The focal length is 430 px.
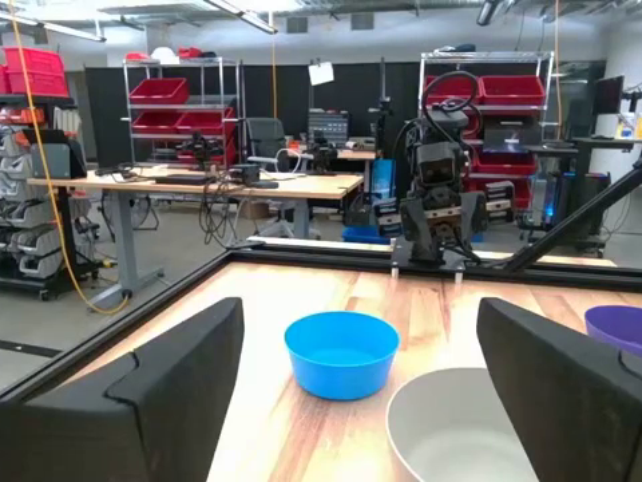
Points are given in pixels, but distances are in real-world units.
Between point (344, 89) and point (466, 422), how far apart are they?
15.050ft

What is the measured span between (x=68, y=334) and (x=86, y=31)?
403.5 centimetres

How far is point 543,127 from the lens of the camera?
3.632 meters

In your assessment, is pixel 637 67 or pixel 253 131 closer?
pixel 253 131

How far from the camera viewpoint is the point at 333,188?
7.521 feet

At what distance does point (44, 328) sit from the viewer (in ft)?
7.980

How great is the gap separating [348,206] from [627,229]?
2.774 metres

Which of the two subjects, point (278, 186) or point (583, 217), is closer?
point (583, 217)

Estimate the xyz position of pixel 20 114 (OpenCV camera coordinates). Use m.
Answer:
(-1.724, -0.726, 2.482)

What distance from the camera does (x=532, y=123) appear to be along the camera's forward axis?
144.19 inches

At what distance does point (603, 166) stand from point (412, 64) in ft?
6.469

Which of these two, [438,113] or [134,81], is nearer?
[438,113]

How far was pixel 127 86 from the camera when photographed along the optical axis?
489.0 centimetres

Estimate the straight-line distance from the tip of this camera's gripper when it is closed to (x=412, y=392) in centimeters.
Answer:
26.5

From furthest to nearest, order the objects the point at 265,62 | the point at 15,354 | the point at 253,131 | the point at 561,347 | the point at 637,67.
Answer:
the point at 265,62 → the point at 637,67 → the point at 253,131 → the point at 15,354 → the point at 561,347

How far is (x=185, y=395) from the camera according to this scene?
0.073 m

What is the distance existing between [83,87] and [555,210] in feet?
17.058

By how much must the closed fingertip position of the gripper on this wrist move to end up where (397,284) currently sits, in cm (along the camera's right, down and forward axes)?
(11.8, 5.3, 61.6)

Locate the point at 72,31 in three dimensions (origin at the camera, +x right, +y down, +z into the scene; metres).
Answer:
(-2.736, -2.309, 4.772)

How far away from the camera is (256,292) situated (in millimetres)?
692

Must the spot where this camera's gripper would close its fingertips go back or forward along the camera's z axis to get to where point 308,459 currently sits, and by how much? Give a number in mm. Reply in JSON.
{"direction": "forward", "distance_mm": 236}

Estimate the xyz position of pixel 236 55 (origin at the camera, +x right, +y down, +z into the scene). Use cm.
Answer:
(-95.3, -208.0, 487.2)

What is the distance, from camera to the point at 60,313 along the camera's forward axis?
103.38 inches

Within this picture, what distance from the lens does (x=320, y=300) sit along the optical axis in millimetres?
663

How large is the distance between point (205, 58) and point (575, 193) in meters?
3.886

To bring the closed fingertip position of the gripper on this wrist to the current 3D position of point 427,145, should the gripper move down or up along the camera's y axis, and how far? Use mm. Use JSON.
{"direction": "up", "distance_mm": 147}

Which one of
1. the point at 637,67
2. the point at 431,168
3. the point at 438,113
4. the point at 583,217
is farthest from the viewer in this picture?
the point at 637,67
